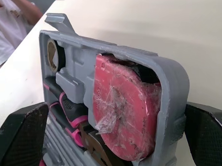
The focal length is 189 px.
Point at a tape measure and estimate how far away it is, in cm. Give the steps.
Location: (123, 107)
Edge pixels: (121, 158), (129, 66)
Apparent span = √((129 - 121)² + (158 - 66)²) = 92 px
Actual span ≈ 5.1 cm
Depth = focal length · actual span / apparent span = 189 · 5.1 / 92 = 10.5 cm
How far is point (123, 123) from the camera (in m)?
0.10
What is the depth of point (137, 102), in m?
0.08
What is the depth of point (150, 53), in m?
0.09
